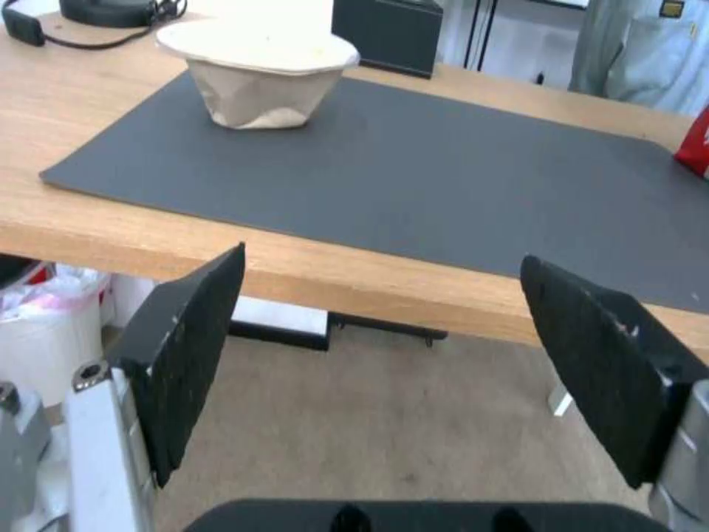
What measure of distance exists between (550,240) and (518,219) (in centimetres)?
3.3

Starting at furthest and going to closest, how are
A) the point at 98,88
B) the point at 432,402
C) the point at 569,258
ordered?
the point at 432,402 > the point at 98,88 > the point at 569,258

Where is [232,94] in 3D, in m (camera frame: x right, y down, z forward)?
(-0.121, -0.128, 0.351)

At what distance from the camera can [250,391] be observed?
1.093 metres

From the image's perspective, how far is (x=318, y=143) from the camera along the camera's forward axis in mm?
397

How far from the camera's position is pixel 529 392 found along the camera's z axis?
48.70 inches

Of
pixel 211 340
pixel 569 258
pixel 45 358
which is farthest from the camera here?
pixel 45 358

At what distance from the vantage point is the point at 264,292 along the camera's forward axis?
0.260m

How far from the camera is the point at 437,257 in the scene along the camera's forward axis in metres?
0.289

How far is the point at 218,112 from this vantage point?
37.0cm

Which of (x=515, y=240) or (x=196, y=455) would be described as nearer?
(x=515, y=240)

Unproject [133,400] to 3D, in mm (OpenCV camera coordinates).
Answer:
(-47, 21, 76)

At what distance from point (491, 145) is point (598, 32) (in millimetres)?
963

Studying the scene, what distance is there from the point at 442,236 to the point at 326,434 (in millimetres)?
822

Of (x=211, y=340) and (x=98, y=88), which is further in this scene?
(x=98, y=88)

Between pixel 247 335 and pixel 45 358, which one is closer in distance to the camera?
pixel 45 358

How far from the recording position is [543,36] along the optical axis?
2.650 metres

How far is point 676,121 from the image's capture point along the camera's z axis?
2.434ft

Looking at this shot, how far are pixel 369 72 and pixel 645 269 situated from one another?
1.540 ft

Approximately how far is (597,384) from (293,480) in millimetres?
947

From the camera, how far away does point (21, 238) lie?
250mm

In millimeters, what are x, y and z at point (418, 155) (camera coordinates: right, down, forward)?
(73, -99, 418)

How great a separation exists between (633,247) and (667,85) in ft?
3.399
